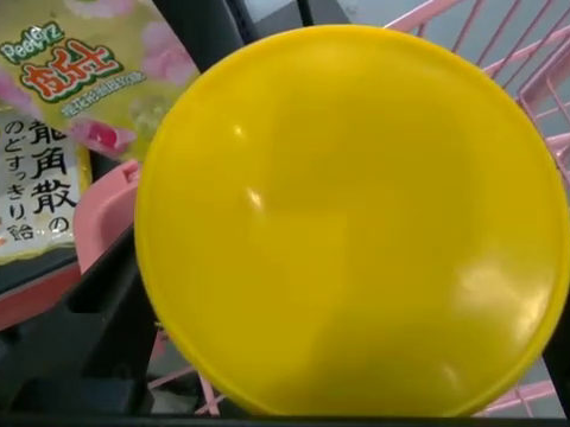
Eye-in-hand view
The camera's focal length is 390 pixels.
Can you tell me whether the surface at (18, 174) or the surface at (115, 134) is closer to the camera? Answer: The surface at (115, 134).
If I'm looking through this camera, how far away is the surface at (70, 205)? Answer: 410 millimetres.
What's the z-distance of the surface at (57, 88) from the camera? Answer: 317 millimetres.
depth of the surface at (69, 247) Answer: 413 millimetres.
Tell me the depth offset from the surface at (130, 174) to the surface at (125, 123). Answer: 174 millimetres.
